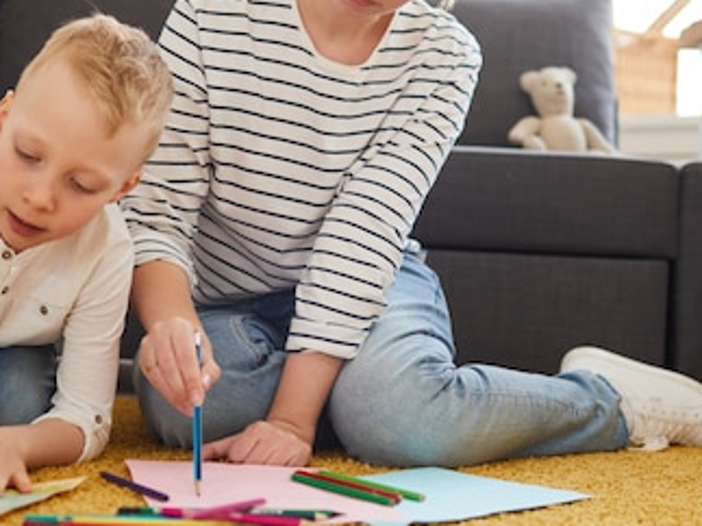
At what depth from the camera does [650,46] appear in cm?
310

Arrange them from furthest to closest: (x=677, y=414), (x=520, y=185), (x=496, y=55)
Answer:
(x=496, y=55) → (x=520, y=185) → (x=677, y=414)

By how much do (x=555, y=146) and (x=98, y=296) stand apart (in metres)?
1.14

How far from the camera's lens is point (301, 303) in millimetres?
1111

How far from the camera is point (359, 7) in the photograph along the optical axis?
108 cm

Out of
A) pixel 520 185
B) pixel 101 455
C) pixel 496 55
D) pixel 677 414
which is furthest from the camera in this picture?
pixel 496 55

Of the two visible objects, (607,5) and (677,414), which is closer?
(677,414)

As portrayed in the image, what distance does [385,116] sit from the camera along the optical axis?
47.0 inches

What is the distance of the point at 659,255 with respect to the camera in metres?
1.58

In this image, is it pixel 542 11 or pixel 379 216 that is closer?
pixel 379 216

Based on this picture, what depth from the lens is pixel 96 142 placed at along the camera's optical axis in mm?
899

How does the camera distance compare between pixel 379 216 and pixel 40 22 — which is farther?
pixel 40 22

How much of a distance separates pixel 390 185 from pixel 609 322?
0.57 metres

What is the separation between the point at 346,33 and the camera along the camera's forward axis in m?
1.18

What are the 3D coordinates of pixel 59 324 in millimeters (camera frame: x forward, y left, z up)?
(1029, 274, -58)

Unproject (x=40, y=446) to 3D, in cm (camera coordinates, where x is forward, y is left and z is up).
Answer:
(91, 26, -15)

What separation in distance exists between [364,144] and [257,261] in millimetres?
176

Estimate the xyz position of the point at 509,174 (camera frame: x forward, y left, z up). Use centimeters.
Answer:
(160, -23, 13)

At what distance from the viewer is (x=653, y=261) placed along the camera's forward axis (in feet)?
5.20

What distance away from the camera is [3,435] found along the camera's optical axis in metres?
0.88

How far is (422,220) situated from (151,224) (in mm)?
585

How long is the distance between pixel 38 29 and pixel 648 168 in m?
1.25

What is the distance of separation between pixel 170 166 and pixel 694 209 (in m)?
0.81
